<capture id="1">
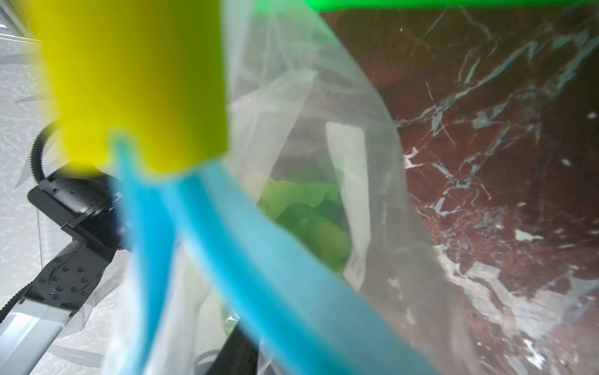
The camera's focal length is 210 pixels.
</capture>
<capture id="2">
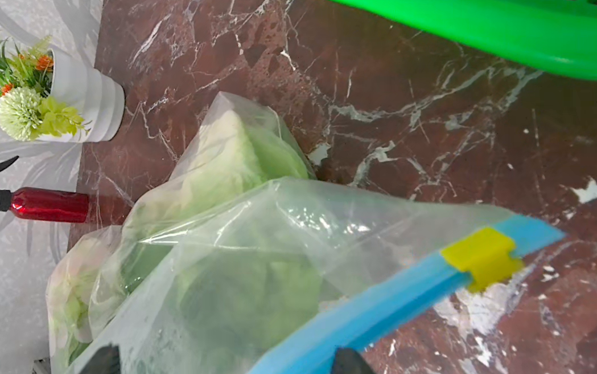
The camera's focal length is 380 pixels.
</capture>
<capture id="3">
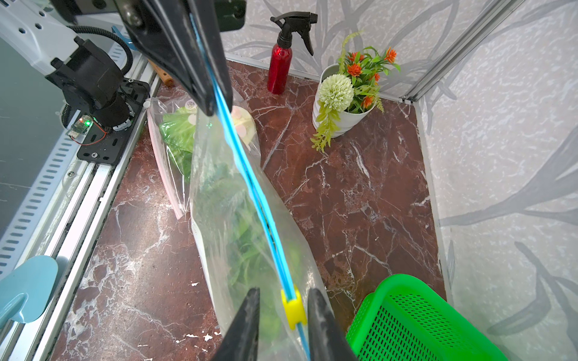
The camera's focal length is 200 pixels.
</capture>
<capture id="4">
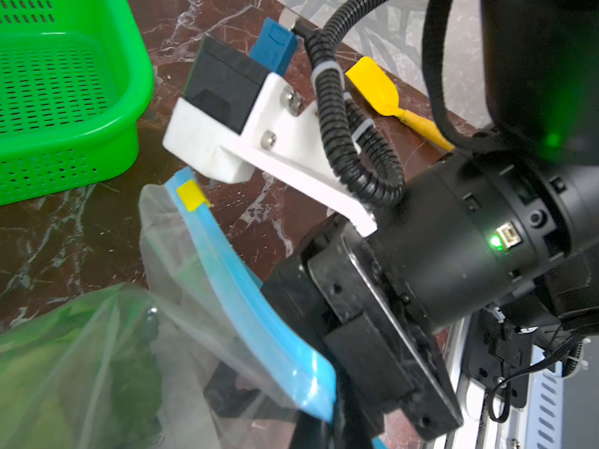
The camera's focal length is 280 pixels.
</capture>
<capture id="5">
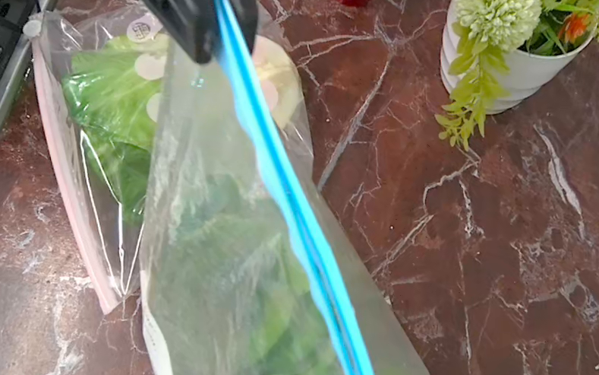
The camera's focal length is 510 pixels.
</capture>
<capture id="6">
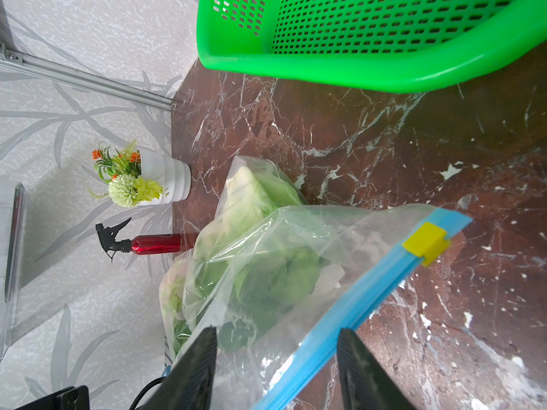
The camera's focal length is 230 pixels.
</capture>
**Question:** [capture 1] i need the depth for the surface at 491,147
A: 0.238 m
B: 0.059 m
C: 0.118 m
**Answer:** C

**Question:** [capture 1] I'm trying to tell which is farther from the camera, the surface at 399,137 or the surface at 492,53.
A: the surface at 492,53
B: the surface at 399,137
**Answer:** B

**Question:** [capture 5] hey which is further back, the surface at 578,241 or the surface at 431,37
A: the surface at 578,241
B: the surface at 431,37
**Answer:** B

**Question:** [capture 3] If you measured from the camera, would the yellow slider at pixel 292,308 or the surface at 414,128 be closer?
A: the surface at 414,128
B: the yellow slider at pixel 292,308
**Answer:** B

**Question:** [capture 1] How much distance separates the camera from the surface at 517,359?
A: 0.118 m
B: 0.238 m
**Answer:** A

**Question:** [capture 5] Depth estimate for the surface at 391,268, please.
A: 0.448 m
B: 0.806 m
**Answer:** A

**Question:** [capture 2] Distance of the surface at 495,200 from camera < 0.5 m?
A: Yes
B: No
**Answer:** A

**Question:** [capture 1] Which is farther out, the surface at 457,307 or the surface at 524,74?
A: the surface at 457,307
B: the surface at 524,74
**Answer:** A

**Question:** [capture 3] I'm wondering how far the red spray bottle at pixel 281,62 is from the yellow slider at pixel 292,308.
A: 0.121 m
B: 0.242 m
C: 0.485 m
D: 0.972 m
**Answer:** C

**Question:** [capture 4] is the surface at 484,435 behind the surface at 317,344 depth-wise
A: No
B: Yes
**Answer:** B

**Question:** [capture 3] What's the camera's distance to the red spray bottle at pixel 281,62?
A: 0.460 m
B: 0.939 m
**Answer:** A

